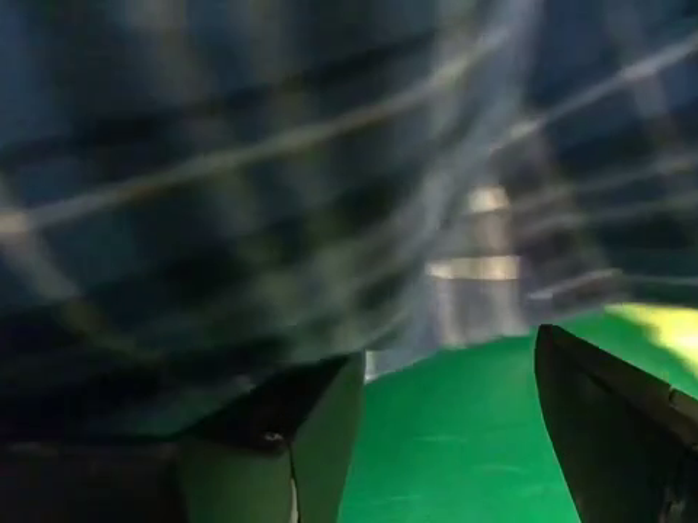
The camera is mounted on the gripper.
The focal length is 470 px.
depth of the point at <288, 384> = 3.0 inches
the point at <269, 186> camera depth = 2.4 inches
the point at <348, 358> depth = 3.5 inches
